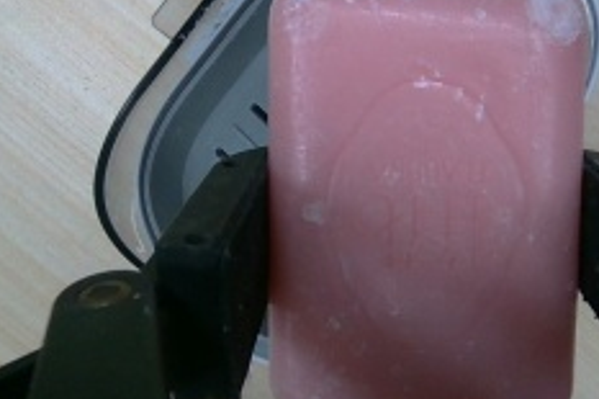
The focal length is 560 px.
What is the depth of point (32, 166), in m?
0.192
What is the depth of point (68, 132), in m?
0.190
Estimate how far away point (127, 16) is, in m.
0.185
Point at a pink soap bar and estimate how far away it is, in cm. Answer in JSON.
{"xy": [428, 65], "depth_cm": 8.3}
